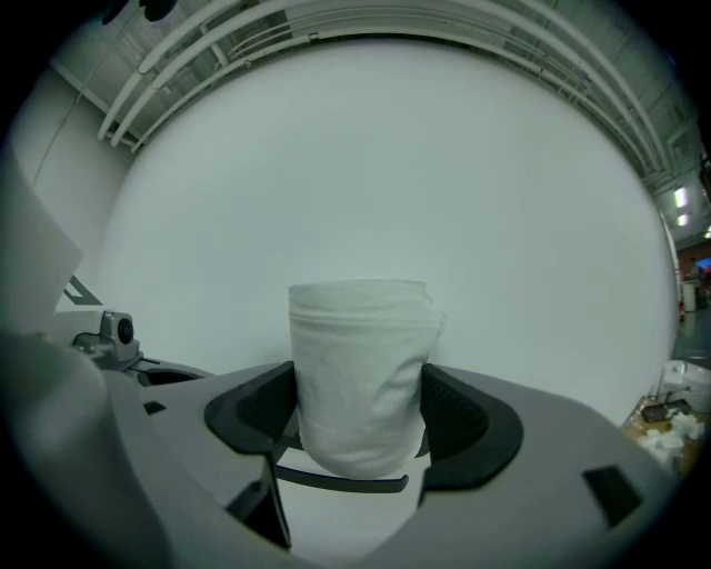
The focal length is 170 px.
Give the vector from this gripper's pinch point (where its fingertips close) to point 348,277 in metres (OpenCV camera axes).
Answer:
(-0.004, -0.059, 0.110)

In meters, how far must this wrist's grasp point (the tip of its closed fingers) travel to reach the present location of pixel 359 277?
0.124

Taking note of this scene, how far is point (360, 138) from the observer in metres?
0.255

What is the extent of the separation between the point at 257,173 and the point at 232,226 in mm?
109

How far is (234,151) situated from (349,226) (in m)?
0.326

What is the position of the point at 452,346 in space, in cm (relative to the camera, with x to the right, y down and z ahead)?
(12.3, 8.3, 19.0)

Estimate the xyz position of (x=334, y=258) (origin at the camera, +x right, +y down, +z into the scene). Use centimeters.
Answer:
(-3.0, -3.2, 22.2)

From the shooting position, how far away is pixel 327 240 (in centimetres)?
22.7

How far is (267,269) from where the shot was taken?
0.230m

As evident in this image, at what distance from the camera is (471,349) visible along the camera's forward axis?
18.7 cm

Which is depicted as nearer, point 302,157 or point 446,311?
point 446,311

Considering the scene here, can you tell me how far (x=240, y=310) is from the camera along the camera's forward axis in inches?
8.83

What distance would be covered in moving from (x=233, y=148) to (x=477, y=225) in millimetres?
499

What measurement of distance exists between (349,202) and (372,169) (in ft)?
0.244

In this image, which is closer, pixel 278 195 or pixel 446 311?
pixel 446 311

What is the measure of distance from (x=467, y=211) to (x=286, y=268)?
0.280m

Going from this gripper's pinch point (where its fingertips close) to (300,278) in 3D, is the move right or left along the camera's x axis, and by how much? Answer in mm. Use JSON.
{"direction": "left", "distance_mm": 70}

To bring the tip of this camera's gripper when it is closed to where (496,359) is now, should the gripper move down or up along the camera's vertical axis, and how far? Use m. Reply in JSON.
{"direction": "down", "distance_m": 0.054}

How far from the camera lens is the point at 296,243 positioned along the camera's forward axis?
0.231 metres

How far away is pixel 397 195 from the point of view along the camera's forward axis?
0.229m

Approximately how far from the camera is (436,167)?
0.231 meters

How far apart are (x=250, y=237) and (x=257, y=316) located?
12.6cm

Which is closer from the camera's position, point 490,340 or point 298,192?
point 490,340

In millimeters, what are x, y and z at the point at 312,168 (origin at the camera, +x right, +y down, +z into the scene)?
(-76, -195, 251)

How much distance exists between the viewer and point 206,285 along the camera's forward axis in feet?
0.772
